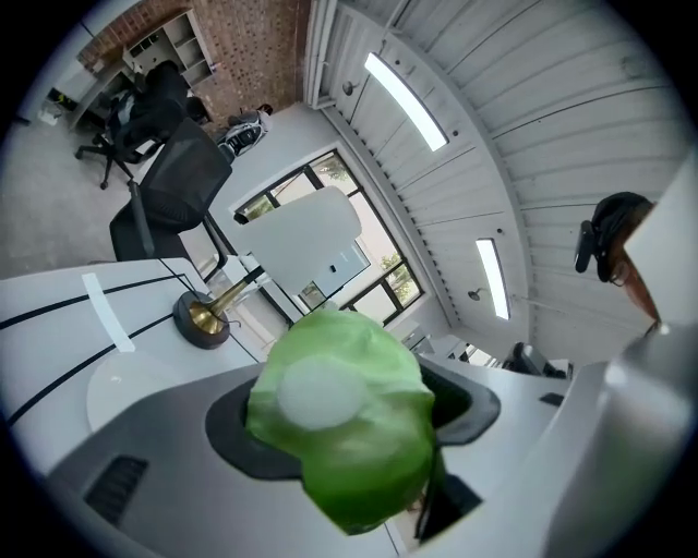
Input: What's the range from the camera to point <361, 142> (m)? Leave out the unit.
Output: 2.35
Input: How far into the scene is point <361, 196>, counting from the camera (m)? Leave out the unit.
Output: 2.90
Input: Please determine whether point <480, 199> is closer to the camera than point <437, 210>. Reply YES or NO.
Output: YES
